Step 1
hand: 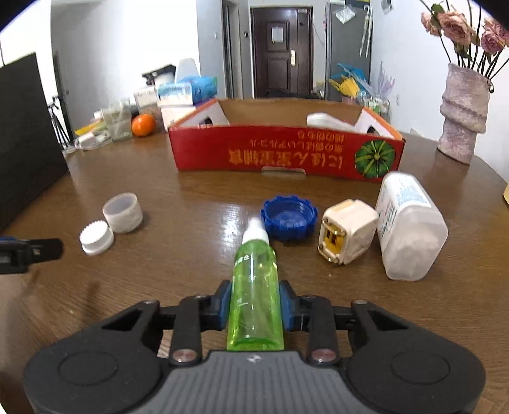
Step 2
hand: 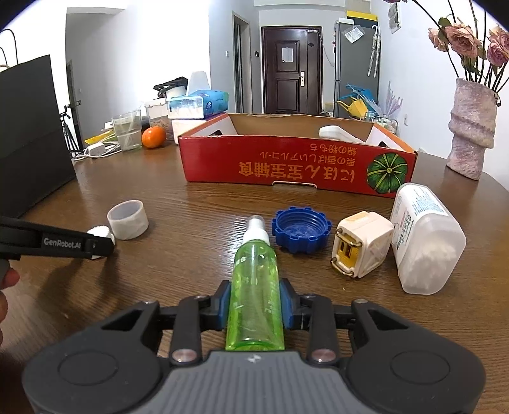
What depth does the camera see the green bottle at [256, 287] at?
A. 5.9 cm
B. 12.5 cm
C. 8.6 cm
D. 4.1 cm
B
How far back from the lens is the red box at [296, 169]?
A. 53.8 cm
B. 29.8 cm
B
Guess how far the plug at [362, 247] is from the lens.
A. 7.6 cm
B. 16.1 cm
B
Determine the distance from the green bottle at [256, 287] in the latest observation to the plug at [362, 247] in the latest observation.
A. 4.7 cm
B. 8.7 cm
B
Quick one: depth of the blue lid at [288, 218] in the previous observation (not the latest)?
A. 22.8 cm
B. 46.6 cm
A
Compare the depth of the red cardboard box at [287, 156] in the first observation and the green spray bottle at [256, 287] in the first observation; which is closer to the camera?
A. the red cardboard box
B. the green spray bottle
B
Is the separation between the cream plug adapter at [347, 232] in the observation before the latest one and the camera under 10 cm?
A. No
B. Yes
A
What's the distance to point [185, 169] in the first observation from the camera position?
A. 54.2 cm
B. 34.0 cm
B
